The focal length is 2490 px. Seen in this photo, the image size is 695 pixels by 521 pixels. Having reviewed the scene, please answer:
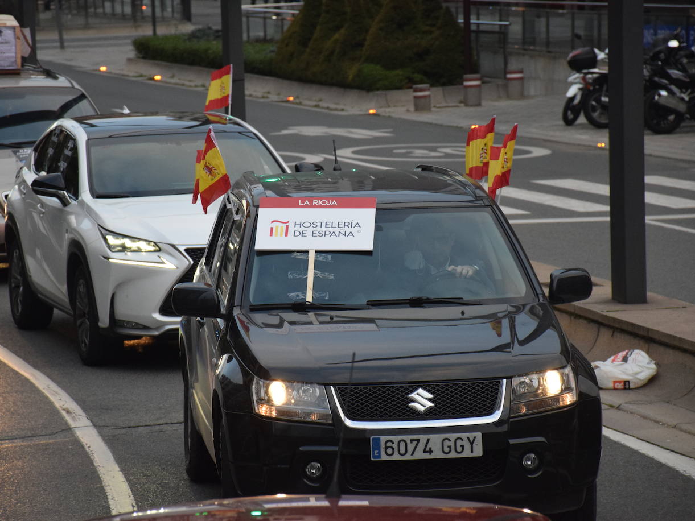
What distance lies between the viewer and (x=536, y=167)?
140ft

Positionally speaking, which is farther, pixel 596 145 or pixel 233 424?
pixel 596 145

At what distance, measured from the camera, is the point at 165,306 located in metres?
17.5

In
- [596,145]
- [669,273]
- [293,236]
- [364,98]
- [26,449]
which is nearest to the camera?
[293,236]

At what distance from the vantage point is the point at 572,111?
2053 inches

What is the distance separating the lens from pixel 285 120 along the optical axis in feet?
197

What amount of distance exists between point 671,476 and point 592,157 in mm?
31683

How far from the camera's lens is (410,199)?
12112mm

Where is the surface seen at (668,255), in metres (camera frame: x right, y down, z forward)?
(3.48, -0.06, 26.98)

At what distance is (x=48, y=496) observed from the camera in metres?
12.6

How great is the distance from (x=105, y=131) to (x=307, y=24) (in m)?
53.2

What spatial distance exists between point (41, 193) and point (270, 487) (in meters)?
10.1

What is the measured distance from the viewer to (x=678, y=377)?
15.8 metres

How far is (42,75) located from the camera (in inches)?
1141

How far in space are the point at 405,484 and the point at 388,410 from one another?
0.30 metres

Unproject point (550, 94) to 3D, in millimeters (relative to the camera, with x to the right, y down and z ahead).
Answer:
(5481, -4488, 67286)

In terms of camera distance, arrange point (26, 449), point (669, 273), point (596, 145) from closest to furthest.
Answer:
point (26, 449) < point (669, 273) < point (596, 145)

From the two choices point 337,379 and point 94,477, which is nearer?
point 337,379

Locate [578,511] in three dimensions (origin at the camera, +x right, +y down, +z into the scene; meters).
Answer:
(0.97, 1.05, 10.44)

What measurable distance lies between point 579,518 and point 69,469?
4.00 m

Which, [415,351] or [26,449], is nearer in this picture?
[415,351]

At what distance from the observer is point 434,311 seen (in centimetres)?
1104

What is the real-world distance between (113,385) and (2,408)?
134 centimetres
